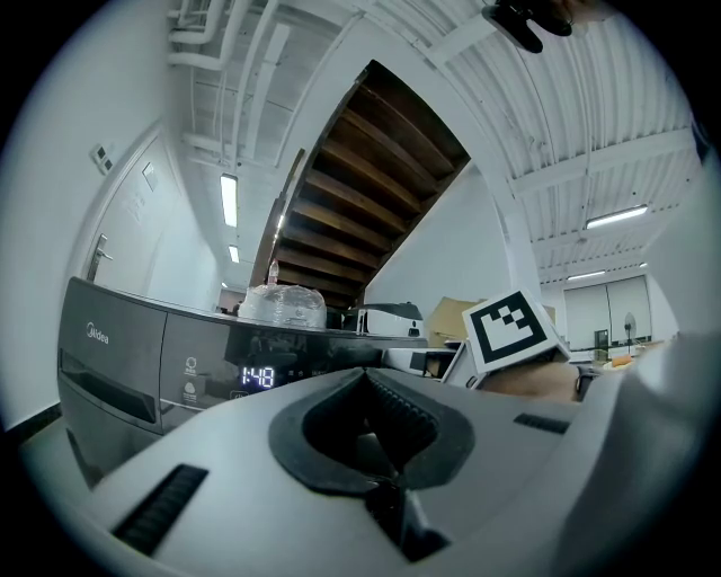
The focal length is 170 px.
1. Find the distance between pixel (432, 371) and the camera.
0.156 meters
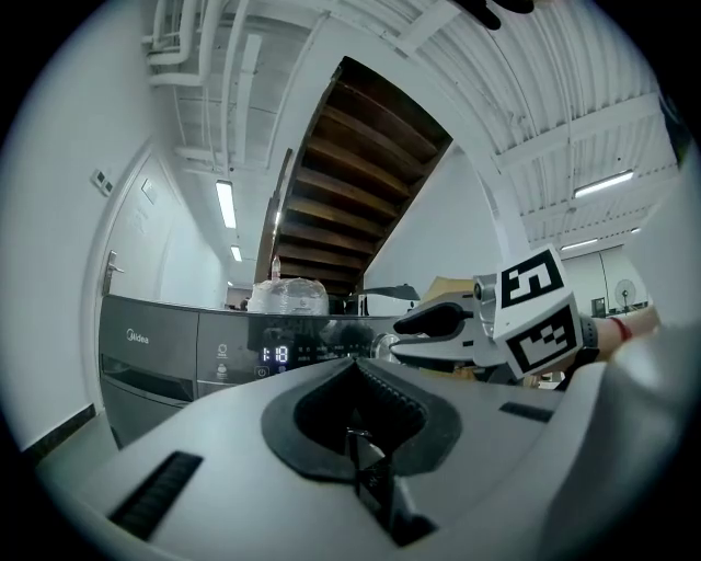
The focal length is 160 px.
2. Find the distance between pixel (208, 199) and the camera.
2.037 meters
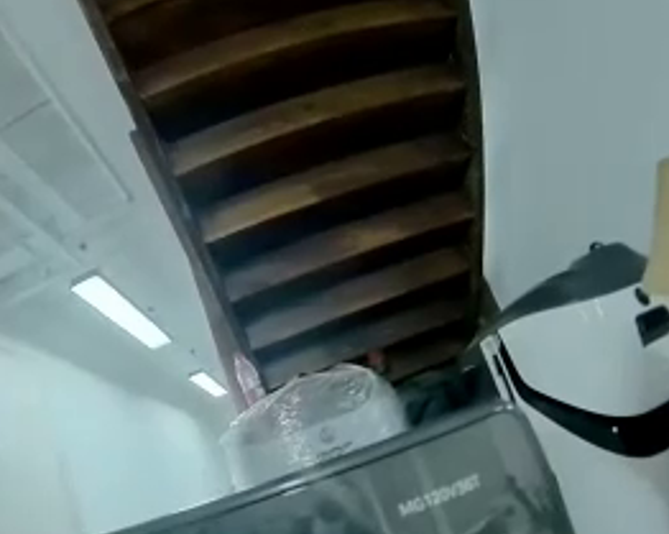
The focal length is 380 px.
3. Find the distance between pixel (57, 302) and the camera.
2.353 meters
